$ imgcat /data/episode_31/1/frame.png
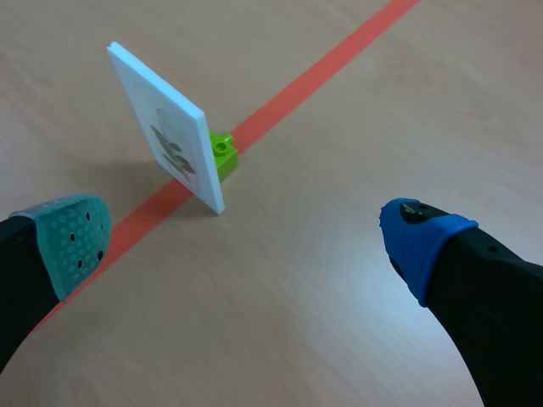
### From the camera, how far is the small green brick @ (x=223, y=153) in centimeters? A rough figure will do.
22

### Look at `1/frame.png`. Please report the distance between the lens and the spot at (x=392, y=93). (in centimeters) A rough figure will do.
28

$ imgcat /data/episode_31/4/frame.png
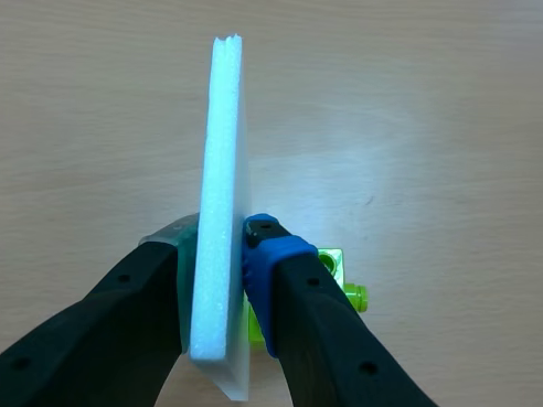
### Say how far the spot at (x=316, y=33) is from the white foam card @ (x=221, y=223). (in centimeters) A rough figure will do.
18

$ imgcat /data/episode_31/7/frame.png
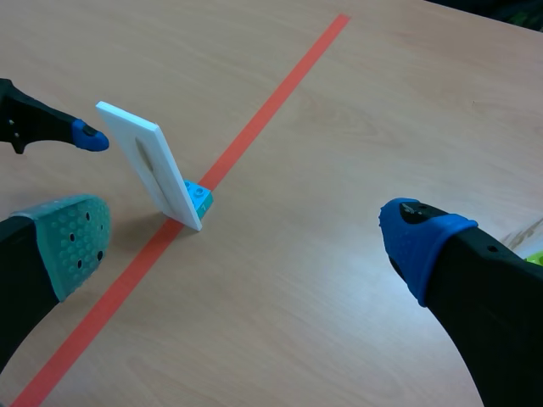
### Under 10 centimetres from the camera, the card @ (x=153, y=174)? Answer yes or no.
no

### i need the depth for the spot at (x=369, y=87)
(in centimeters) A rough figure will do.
43

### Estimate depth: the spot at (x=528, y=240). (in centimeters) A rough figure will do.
32

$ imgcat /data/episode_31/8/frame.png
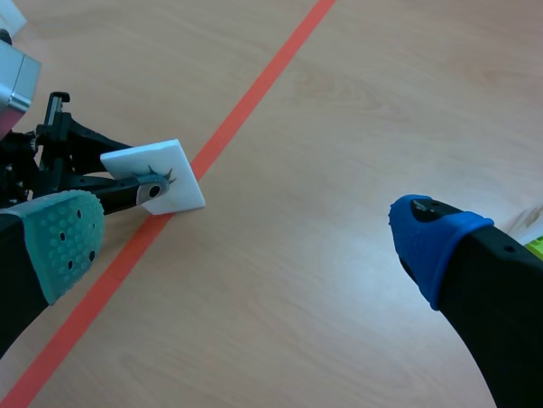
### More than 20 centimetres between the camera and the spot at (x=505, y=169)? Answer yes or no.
yes

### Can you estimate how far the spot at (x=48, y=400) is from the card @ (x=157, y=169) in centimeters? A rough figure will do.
20

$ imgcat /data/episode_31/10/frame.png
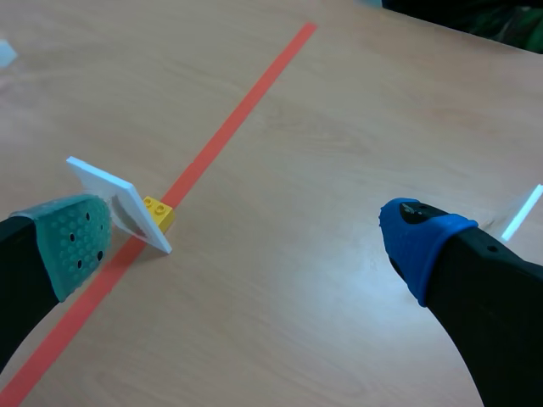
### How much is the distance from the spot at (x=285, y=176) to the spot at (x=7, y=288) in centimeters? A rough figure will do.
32

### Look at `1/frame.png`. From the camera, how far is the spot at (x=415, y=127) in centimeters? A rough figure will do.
27

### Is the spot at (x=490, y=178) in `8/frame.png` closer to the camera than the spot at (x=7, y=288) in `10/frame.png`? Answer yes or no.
no

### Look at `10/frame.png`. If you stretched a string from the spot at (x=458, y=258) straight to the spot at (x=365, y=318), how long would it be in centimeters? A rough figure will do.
25

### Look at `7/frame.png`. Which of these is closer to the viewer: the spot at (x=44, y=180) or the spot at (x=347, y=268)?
spot at (x=347, y=268)

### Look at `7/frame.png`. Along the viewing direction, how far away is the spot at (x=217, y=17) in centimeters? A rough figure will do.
52

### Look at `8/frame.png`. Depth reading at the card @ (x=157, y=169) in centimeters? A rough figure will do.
28

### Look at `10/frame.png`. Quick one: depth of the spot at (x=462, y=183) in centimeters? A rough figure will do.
38

